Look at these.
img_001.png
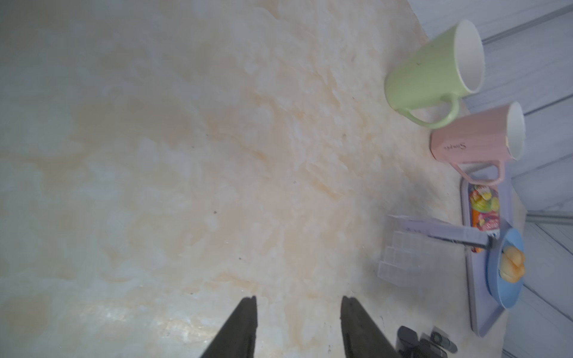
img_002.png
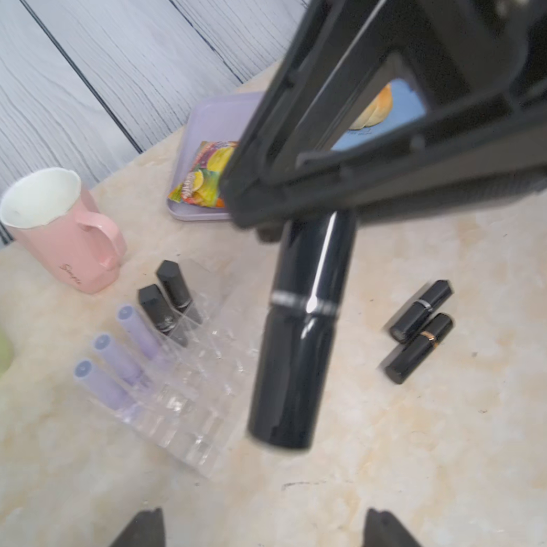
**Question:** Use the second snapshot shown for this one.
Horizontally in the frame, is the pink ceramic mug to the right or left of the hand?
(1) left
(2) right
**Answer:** 1

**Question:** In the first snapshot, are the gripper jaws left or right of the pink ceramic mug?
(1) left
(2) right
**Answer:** 1

